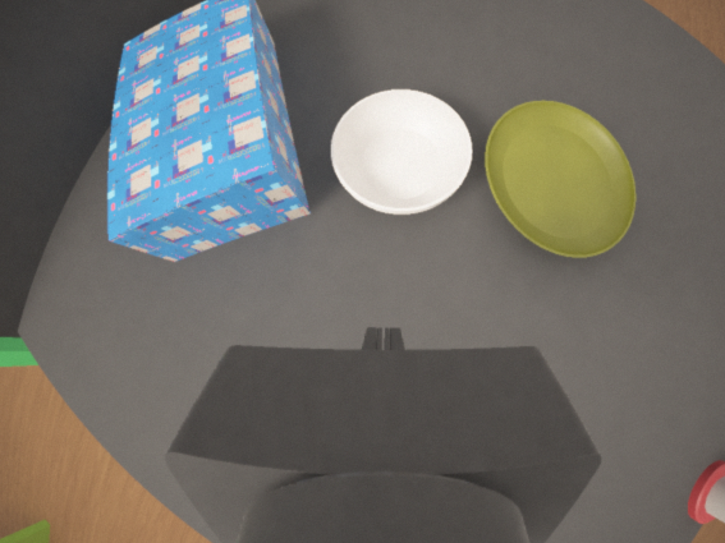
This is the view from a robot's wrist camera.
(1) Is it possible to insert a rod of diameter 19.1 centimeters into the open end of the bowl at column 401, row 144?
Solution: Nope
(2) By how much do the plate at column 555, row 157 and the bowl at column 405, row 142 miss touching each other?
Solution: 2.1 centimeters
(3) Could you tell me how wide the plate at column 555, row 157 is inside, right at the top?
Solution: 17.4 centimeters
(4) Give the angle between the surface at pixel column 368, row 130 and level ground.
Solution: 40 degrees
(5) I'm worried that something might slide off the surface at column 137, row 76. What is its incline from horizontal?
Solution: 0 degrees
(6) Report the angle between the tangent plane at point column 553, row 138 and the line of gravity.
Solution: 90 degrees
